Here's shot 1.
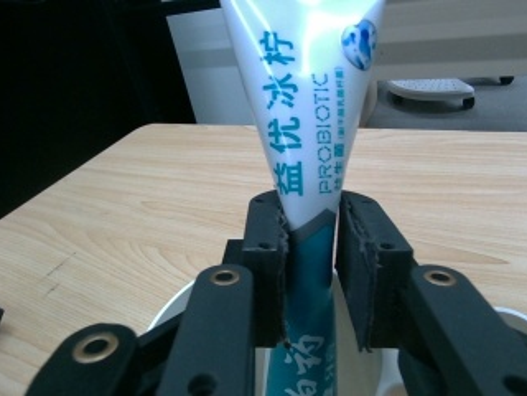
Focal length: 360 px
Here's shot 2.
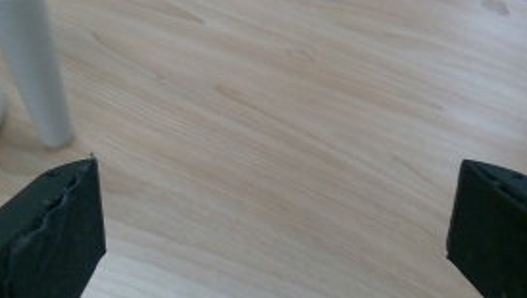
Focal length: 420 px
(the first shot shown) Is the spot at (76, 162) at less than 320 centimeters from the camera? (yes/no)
yes

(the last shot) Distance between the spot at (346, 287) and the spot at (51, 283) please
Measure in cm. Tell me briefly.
16.1 centimeters or so.

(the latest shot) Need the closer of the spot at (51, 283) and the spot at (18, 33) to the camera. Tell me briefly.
The closer one is the spot at (51, 283).

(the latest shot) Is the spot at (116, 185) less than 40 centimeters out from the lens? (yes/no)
yes

